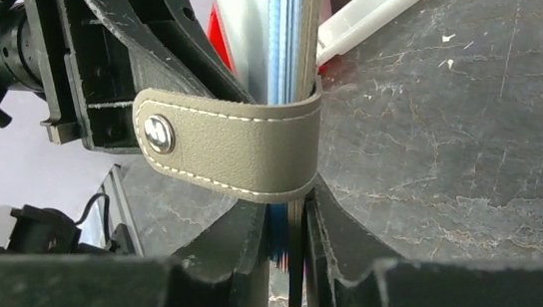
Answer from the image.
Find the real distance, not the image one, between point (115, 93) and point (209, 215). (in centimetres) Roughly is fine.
28

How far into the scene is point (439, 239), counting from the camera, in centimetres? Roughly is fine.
25

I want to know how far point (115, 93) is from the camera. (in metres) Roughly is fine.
0.21

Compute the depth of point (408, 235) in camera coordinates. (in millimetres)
270

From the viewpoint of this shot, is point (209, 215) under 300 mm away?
no

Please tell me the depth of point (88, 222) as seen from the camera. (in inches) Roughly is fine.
30

